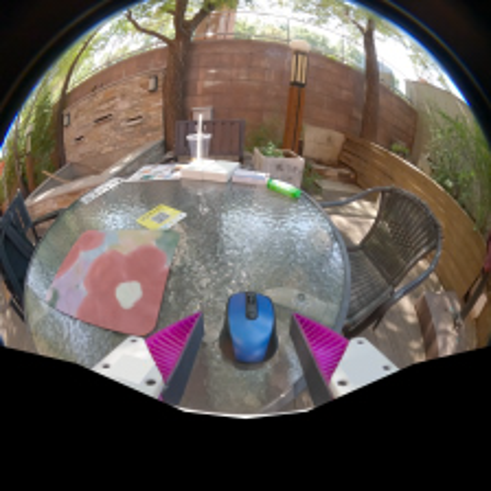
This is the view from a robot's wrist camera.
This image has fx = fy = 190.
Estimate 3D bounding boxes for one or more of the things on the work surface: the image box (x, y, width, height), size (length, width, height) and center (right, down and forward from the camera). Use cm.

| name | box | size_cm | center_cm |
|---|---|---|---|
| blue computer mouse | [219, 292, 59, 72] | [8.0, 6.0, 3.3] | [0.2, 9.1, 19.6] |

